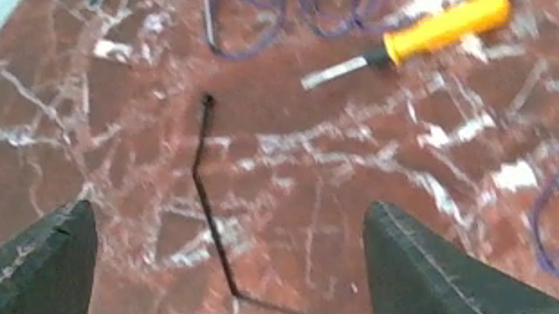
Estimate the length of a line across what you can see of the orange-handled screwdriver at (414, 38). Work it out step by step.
Physical size ~ 13.9 cm
Edge pixels: (301, 82), (510, 1)
Size in pixels = sqrt((510 - 301)**2 + (82 - 1)**2) = 224 px
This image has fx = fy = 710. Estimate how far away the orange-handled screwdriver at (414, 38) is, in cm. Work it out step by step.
Depth = focal length * physical size / size in pixels = 710 * 13.9 / 224 = 44.1 cm
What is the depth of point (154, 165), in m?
0.520
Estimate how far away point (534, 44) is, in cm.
39.2
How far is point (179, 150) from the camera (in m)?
0.512
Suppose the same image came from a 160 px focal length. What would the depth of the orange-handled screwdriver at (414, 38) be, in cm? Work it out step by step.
Depth = focal length * physical size / size in pixels = 160 * 13.9 / 224 = 9.9 cm
